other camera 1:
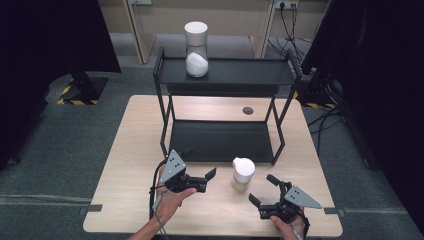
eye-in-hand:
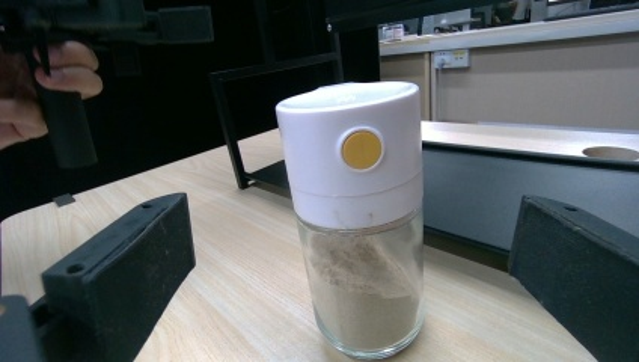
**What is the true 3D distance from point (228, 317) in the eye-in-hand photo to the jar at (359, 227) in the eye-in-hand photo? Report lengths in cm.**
It comes to 13.1 cm.

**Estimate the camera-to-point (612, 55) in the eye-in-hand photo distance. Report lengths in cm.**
118.9 cm or so.

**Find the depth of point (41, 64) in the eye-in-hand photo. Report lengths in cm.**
23.3 cm or so.

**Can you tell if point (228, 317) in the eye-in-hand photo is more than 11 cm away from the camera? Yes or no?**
yes

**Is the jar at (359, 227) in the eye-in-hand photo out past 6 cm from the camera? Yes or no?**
yes

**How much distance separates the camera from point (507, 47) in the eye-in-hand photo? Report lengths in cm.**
Close to 139.1 cm.

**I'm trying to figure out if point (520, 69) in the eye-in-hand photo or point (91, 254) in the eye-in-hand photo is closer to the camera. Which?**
Point (91, 254) in the eye-in-hand photo, by the look of it.

